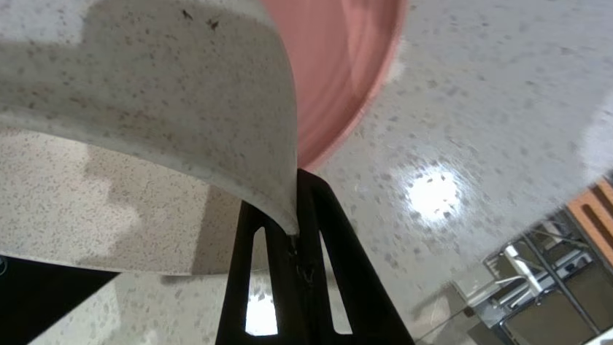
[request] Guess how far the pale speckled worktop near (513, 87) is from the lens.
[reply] Close to 233 millimeters.
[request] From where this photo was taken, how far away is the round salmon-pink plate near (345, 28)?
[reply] I'd estimate 222 millimeters.
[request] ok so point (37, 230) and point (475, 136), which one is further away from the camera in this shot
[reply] Point (475, 136), I'd say.
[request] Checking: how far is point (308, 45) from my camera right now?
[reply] 226 millimeters from the camera.
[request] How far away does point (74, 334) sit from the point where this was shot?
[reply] Its depth is about 230 millimeters.
